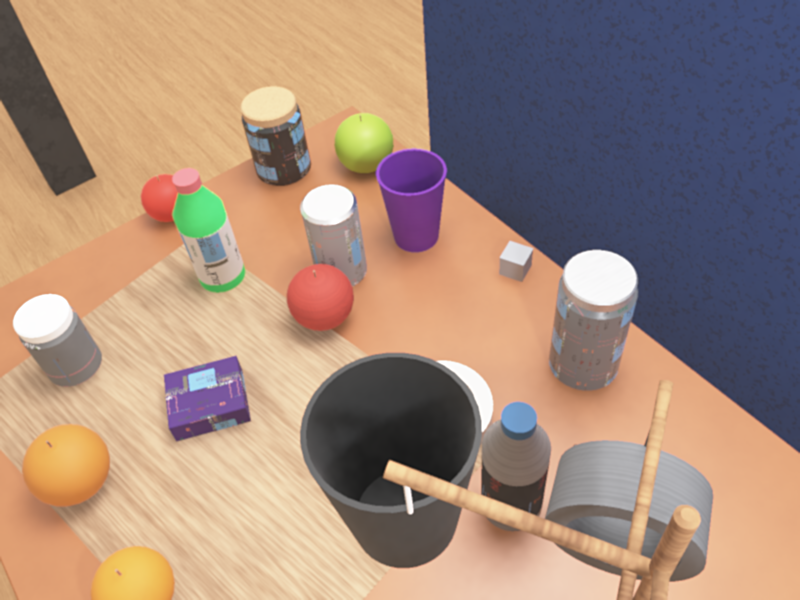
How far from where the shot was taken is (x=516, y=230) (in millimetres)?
1306

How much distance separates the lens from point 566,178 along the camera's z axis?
1118mm

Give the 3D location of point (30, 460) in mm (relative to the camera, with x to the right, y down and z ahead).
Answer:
(-364, 158, 756)

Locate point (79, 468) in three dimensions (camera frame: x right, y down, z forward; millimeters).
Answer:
(-315, 166, 756)

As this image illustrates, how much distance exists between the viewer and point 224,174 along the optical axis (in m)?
1.121

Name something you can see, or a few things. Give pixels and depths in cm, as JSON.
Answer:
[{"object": "cup", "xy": [413, 209], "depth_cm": 92.2}]

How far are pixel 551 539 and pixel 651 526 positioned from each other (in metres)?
0.205

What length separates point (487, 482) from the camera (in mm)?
700

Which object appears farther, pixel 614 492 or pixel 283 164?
pixel 283 164

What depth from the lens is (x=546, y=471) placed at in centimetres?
68.2

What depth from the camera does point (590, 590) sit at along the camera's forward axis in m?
0.708

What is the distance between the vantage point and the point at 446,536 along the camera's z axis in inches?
16.11

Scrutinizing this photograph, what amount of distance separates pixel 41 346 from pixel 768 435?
2.544ft

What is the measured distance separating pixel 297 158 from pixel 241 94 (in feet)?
6.022

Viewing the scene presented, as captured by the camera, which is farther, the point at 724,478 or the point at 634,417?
the point at 634,417

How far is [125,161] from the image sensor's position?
2569 mm

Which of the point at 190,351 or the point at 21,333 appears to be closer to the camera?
the point at 21,333

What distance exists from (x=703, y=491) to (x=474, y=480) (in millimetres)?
317
